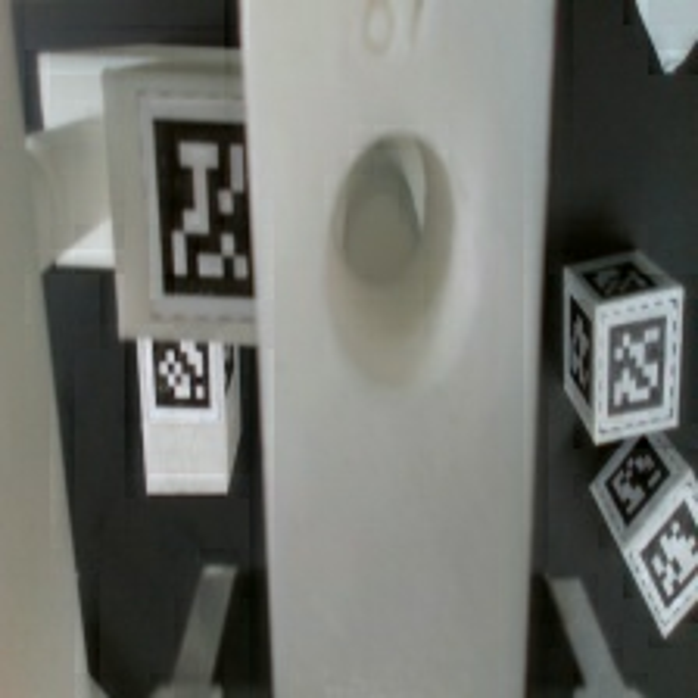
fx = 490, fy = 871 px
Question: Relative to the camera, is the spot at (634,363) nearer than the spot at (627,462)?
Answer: yes

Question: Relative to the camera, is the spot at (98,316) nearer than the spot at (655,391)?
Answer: no

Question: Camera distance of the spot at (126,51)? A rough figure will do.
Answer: around 19 centimeters

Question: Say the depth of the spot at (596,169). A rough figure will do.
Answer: around 20 centimeters

